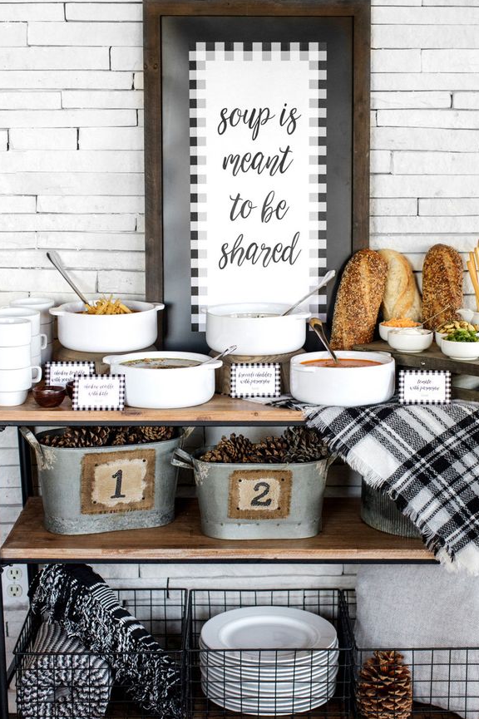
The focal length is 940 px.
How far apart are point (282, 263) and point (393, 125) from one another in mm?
460

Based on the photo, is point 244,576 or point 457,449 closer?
point 457,449

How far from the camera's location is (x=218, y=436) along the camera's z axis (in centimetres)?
258

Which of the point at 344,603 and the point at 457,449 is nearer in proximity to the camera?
the point at 457,449

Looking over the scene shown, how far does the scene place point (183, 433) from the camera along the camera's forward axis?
7.84 ft

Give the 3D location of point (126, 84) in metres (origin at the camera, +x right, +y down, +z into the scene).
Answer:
(-0.29, -0.71, 2.42)

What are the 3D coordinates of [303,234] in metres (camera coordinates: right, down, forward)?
(0.17, -0.33, 2.45)

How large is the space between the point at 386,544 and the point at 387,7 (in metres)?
1.35

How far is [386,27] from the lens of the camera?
7.88ft

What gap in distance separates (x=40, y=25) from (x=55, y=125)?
0.81ft

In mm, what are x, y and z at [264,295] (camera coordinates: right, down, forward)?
(67, -169, 2474)

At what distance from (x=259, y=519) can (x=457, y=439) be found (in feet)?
1.67

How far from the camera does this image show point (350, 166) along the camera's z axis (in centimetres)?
243

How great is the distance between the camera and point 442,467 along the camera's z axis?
2136 millimetres

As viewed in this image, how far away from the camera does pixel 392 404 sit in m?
2.14

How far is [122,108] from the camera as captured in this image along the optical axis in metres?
2.44

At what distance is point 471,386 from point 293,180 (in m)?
0.72

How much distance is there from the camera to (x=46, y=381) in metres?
2.19

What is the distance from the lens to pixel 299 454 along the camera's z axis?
2.26 meters

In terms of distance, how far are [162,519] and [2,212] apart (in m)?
0.91
